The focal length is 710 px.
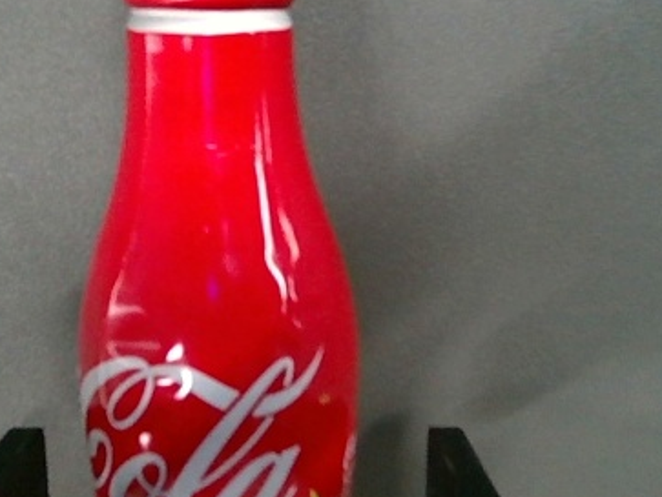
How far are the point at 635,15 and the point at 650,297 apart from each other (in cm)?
6.6

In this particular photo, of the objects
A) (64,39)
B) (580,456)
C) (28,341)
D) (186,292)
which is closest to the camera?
(186,292)

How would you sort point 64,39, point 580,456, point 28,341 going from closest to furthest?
1. point 64,39
2. point 28,341
3. point 580,456

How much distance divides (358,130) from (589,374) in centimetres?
8.5

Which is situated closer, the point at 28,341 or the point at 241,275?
the point at 241,275

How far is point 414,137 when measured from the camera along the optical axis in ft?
0.501

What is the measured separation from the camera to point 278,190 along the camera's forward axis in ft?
0.370

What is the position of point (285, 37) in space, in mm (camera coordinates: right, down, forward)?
(-7, -34, 112)

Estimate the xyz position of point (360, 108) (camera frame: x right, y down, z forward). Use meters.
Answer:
(0.006, -0.030, 0.149)

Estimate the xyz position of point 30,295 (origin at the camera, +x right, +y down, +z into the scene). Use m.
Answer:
(-0.067, 0.011, 0.152)

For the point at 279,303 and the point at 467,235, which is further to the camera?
the point at 467,235

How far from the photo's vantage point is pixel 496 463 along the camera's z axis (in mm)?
184

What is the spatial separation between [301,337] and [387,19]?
7.0 cm

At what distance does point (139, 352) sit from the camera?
111mm

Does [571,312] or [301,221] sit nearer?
[301,221]

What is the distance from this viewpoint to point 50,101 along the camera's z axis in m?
0.139

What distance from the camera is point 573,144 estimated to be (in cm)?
15.8

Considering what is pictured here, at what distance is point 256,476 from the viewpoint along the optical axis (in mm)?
116

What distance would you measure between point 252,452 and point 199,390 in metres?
0.014

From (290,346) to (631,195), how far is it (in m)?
0.094

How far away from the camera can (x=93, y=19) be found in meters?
0.135

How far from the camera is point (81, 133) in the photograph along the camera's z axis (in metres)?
0.142

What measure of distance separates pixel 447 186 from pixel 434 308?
2.9cm
